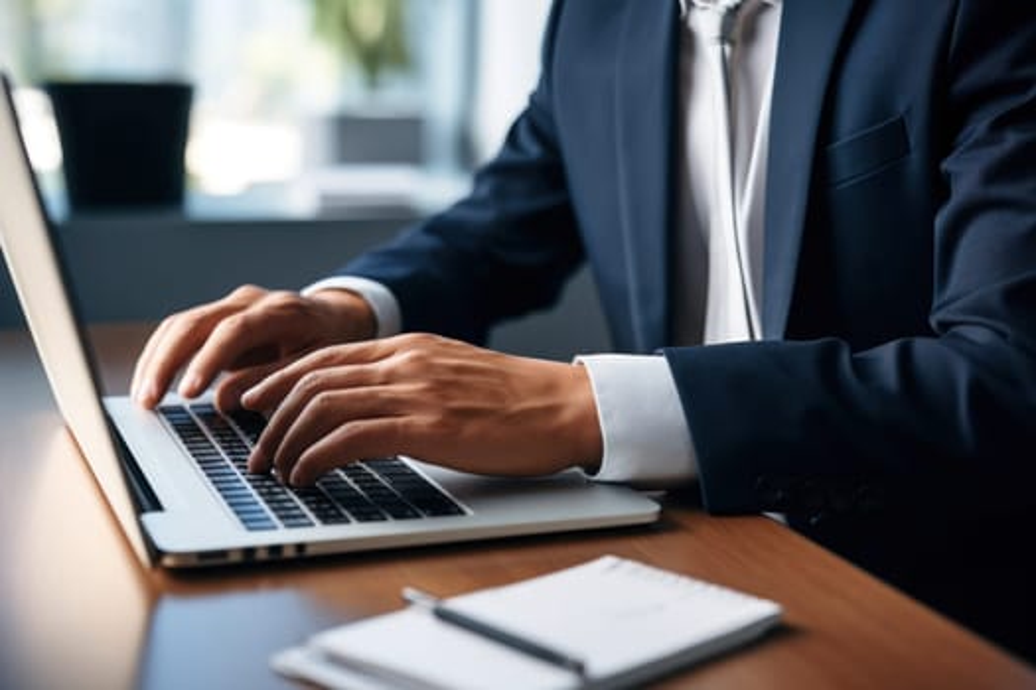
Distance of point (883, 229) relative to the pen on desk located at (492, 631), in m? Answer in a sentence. A string stretched from the pen on desk located at (492, 631) to point (883, 229) would measure 0.6 metres.
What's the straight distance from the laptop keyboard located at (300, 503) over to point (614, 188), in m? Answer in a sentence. Going straight from the laptop keyboard located at (300, 503) to point (614, 188) covers 0.6 metres.
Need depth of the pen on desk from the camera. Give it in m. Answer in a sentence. The depth of the pen on desk is 1.1 metres.
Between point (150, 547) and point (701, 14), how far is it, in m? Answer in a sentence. Point (150, 547) lies at a distance from point (701, 14) of about 0.7 metres.
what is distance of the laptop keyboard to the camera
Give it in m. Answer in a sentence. Relative to the camera, the laptop keyboard sits at a depth of 1.3 metres.
